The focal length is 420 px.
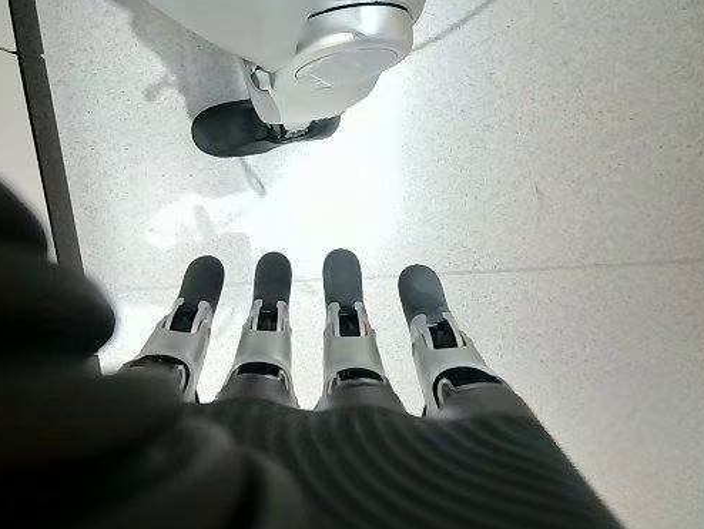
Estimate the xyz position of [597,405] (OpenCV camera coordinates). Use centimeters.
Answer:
(36.8, 21.6, 71.8)

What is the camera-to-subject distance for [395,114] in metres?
0.575

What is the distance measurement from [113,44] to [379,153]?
0.362 metres

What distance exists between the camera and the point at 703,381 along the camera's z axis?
0.730 m

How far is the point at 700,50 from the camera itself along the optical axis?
613 millimetres

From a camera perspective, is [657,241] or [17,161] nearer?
[17,161]

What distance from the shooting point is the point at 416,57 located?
1.847ft

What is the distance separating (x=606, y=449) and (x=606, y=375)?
131 millimetres

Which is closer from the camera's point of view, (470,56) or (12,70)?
(12,70)

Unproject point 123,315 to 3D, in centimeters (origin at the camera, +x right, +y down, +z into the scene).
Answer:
(-32.5, 7.3, 55.7)

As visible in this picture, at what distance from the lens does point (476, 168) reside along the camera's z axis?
611 mm

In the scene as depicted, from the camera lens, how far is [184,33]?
49.7 centimetres

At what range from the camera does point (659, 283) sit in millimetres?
681

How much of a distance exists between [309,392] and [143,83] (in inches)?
19.51

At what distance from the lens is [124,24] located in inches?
18.83

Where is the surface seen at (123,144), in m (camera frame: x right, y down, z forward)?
(-0.295, -0.156, 0.509)

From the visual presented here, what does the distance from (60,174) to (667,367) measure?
2.969 feet

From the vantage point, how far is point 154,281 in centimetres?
55.6

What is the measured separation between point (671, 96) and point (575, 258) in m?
0.233

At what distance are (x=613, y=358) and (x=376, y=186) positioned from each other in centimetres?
44.0

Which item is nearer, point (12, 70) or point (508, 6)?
point (12, 70)
